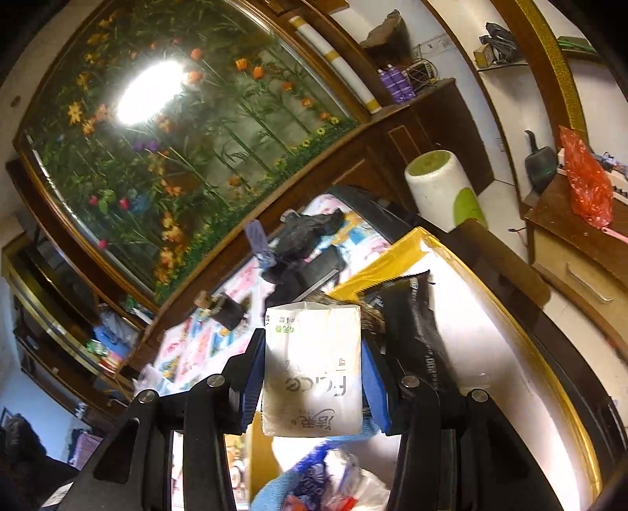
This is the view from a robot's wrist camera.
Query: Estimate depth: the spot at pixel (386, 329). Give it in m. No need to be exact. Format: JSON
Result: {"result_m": 0.18}
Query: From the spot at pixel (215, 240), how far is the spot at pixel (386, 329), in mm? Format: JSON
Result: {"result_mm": 1362}
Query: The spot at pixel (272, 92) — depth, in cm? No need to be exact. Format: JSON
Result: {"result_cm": 106}
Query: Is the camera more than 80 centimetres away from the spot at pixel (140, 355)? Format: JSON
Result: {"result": true}
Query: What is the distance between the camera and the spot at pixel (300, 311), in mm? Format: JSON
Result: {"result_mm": 118}
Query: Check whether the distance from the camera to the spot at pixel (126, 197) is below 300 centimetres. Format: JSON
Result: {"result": true}
